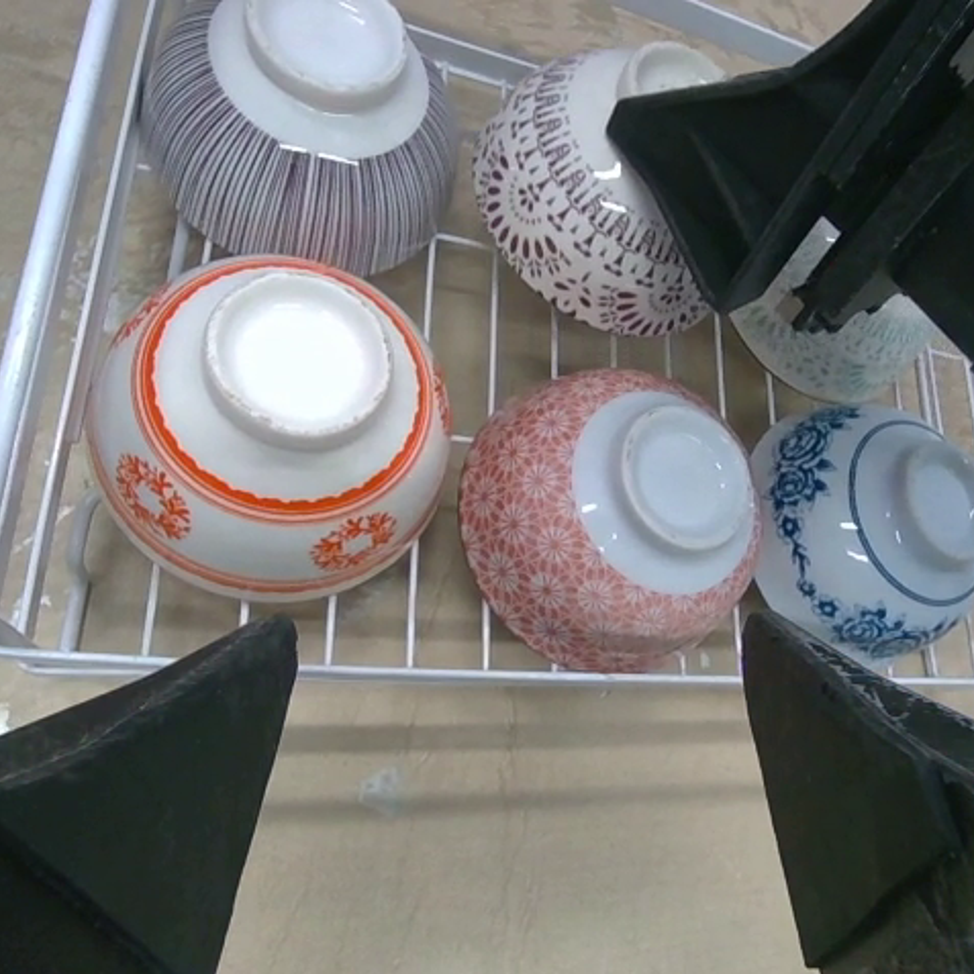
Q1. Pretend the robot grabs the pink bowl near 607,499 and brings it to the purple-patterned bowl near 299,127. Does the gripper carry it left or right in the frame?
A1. Left.

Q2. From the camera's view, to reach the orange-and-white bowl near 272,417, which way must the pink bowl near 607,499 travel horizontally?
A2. Left.

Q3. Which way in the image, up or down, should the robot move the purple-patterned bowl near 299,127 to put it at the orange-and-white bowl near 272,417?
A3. Down.

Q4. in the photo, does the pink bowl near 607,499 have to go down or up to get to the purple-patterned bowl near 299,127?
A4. Up.

